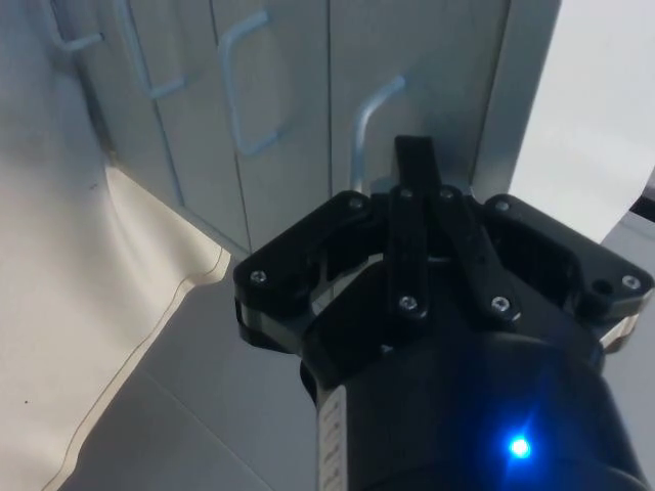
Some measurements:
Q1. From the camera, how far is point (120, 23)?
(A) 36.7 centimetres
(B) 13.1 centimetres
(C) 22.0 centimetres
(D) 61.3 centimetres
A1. A

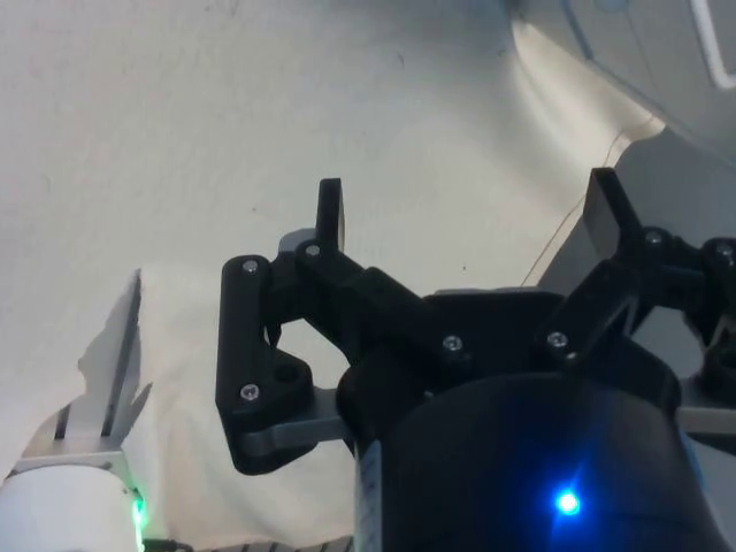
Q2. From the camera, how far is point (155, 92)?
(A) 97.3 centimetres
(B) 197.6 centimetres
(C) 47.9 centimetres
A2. C

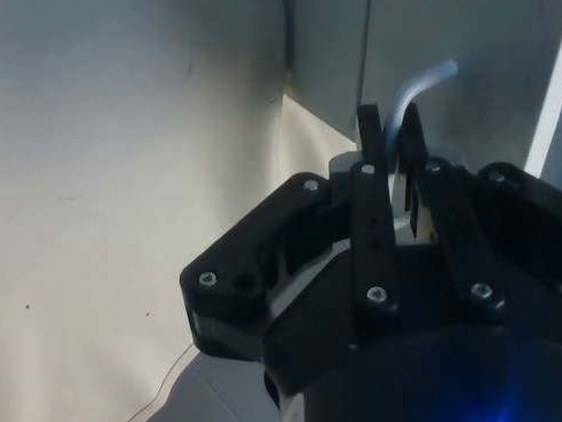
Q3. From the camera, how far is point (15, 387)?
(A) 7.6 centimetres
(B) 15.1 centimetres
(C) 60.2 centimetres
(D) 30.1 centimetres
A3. C

